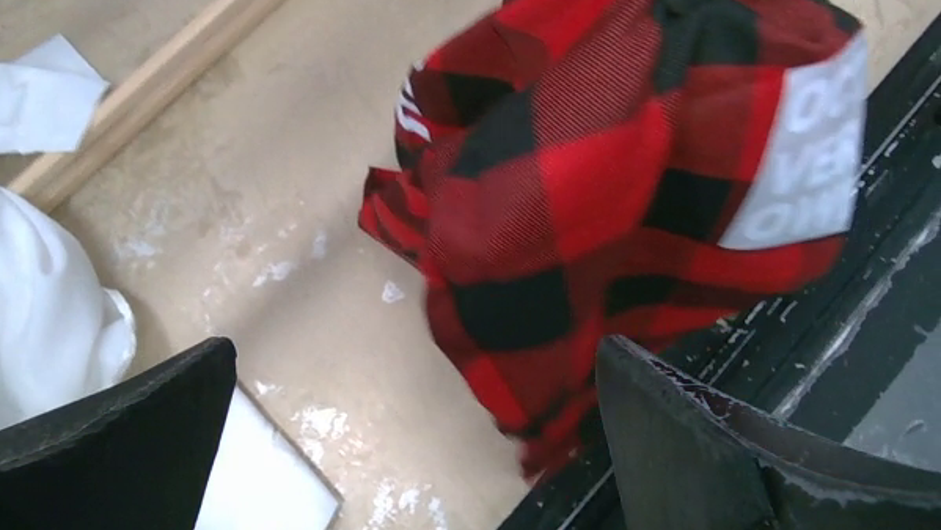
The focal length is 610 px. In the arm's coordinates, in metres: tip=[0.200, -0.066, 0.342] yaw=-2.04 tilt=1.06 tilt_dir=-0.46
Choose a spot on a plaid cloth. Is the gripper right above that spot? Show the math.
Plaid cloth: at (582, 137)
Spot straight below the gripper: (439, 379)
Offset right in the image: about 0.044 m
Offset up in the image: about 0.056 m
Image right, in the arm's axes = (cos(yaw), sin(yaw)) = (cos(-2.04), sin(-2.04)) = (-0.452, -0.892)
Image up, in the arm's axes = (-sin(yaw), cos(yaw)) = (0.892, -0.452)
Move = offset right * image right + offset up * image up = 0.044 * (-0.452, -0.892) + 0.056 * (0.892, -0.452) = (0.030, -0.065) m
New position = tip + move = (0.200, -0.066) + (0.030, -0.065) = (0.230, -0.131) m
Distance to move = sqrt(0.030^2 + (-0.065)^2) = 0.072 m
Lined up (within 0.02 m)? 0.072 >= 0.02, so no
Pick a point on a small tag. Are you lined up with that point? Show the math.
Small tag: at (801, 197)
Spot straight below the gripper: (439, 379)
Offset right in the image: about 0.116 m
Offset up in the image: about 0.048 m
Image right, in the arm's axes = (cos(yaw), sin(yaw)) = (cos(-2.04), sin(-2.04)) = (-0.452, -0.892)
Image up, in the arm's axes = (-sin(yaw), cos(yaw)) = (0.892, -0.452)
Move = offset right * image right + offset up * image up = 0.116 * (-0.452, -0.892) + 0.048 * (0.892, -0.452) = (-0.010, -0.125) m
New position = tip + move = (0.200, -0.066) + (-0.010, -0.125) = (0.190, -0.191) m
Distance to move = sqrt((-0.010)^2 + (-0.125)^2) = 0.125 m
Lined up (within 0.02 m)? 0.125 >= 0.02, so no
